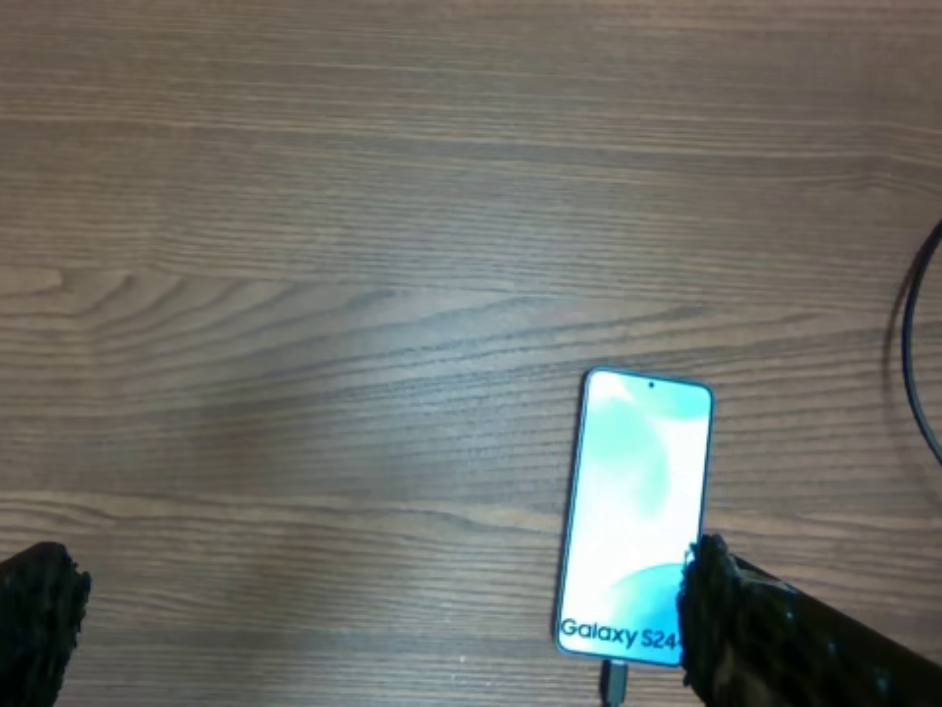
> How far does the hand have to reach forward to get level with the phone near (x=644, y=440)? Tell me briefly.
Looking down the gripper's axis, the fingertips are behind the phone near (x=644, y=440) by 23.2 cm.
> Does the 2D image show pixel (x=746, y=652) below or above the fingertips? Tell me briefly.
In the 2D image, pixel (x=746, y=652) is below the fingertips.
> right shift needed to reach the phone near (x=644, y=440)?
yes
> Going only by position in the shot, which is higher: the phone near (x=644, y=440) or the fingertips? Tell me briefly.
The phone near (x=644, y=440) is higher in the shot.
